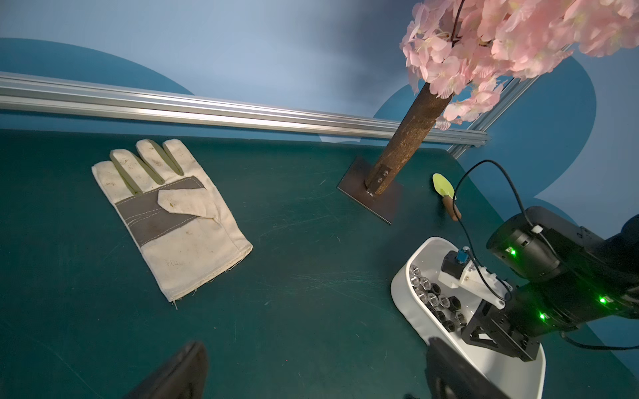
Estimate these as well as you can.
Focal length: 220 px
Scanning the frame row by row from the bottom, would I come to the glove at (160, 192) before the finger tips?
No

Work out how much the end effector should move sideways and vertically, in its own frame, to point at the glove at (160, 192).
9.1 inches left / 1.4 inches down

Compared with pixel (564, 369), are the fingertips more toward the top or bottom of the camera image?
Top

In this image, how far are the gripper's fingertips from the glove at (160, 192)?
Approx. 13.5 inches

